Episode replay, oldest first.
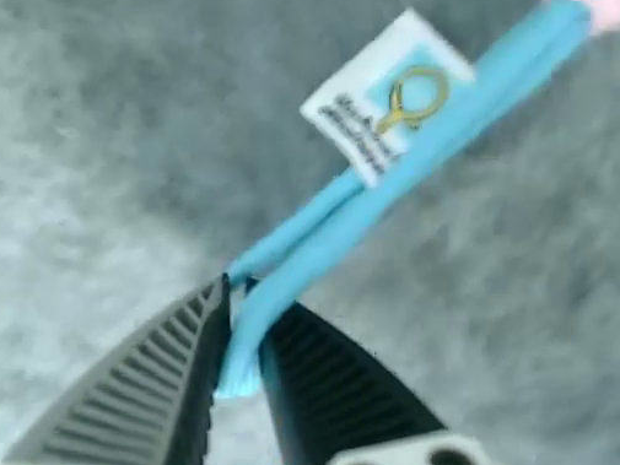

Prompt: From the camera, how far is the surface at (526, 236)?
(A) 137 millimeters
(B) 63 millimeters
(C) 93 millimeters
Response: A

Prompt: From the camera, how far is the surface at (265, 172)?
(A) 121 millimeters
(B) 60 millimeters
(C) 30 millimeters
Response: A

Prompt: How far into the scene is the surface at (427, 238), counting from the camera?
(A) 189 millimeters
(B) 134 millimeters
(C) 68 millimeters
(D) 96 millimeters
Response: B

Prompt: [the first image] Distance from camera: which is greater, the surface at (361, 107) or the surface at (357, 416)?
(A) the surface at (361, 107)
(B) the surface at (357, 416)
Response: A

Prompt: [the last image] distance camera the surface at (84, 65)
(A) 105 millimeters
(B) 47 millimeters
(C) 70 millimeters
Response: A

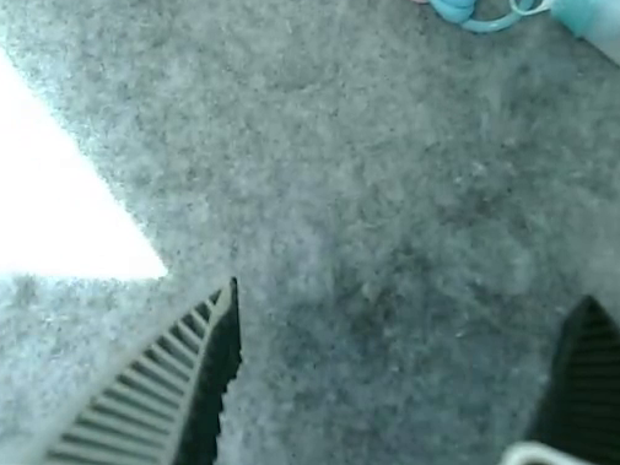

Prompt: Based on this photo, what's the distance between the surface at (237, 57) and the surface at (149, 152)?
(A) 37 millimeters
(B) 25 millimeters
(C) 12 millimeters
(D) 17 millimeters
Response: A

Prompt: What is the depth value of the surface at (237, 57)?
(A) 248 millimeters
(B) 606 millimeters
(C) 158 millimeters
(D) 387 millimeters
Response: C

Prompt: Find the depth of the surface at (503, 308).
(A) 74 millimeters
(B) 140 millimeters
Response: B

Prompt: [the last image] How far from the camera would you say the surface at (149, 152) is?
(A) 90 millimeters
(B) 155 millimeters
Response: B

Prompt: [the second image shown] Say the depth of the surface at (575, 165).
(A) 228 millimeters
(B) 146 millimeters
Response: B

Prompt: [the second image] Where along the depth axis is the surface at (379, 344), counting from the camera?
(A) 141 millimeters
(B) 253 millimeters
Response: A

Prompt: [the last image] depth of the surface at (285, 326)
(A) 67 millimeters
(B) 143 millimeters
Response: B

